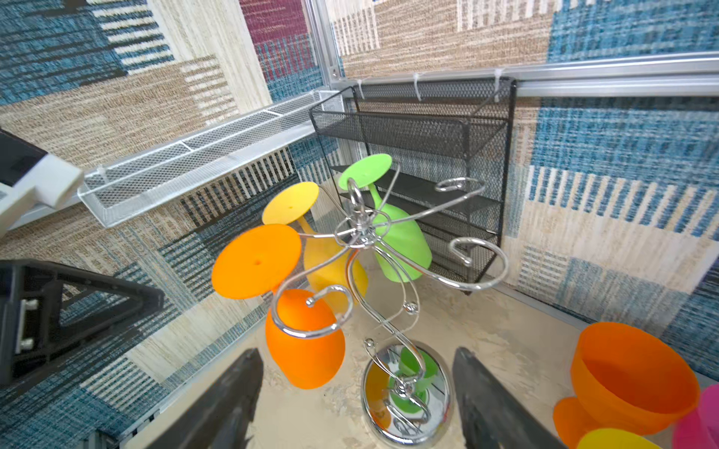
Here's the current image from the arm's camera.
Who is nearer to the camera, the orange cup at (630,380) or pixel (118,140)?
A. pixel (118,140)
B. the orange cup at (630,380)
B
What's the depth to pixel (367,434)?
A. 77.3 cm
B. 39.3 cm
B
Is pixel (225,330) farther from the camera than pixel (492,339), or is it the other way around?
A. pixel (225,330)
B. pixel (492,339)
A
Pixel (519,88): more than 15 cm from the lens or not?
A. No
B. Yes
B
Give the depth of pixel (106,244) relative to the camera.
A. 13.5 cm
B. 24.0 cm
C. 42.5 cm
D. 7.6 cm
C
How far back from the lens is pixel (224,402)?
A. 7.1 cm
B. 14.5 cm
A
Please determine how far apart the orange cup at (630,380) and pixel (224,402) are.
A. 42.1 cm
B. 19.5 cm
A
